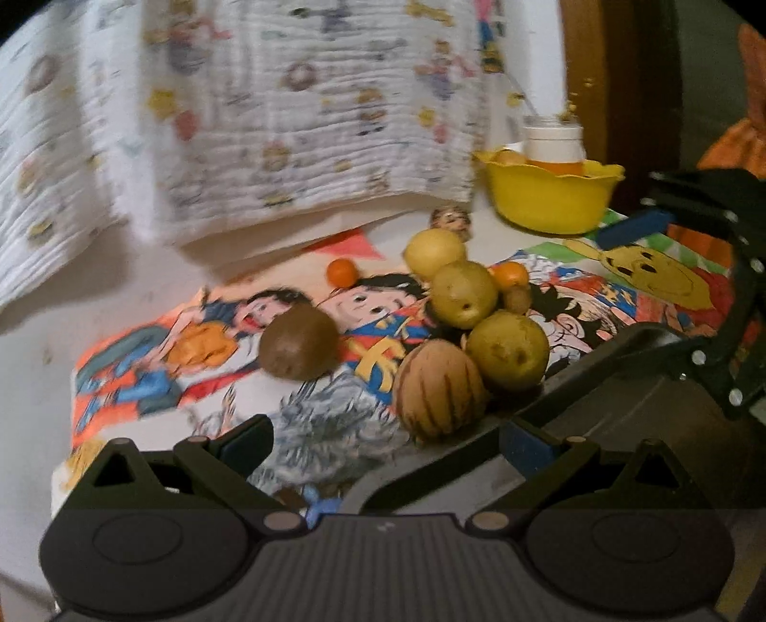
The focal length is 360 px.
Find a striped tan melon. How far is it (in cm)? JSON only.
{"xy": [440, 394], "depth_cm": 18.0}
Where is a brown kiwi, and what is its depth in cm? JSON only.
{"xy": [299, 344], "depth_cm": 22.9}
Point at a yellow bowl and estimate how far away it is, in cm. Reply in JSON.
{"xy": [538, 199], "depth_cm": 39.6}
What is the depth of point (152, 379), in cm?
25.5
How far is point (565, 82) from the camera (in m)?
0.431
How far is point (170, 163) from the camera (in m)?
0.220
